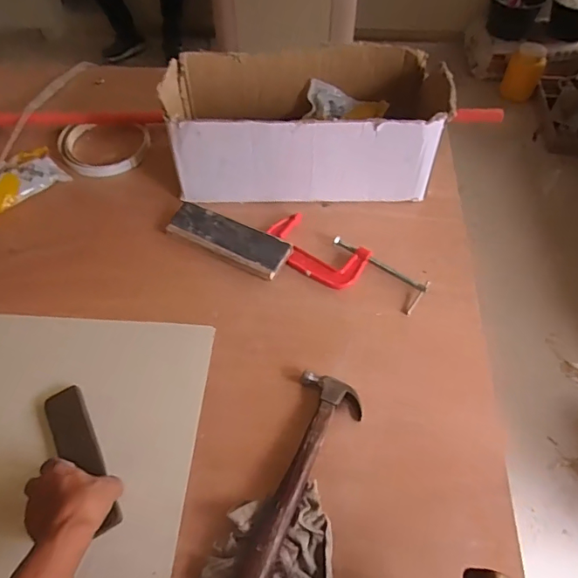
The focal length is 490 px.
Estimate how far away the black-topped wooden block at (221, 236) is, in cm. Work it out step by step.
Edges: (174, 213), (284, 264)
Real size: about 20.4 cm
Apparent size = sqrt((284 - 174)^2 + (264 - 213)^2) = 121 px
Depth = focal length * real size / apparent size = 490 * 20.4 / 121 = 82.6 cm
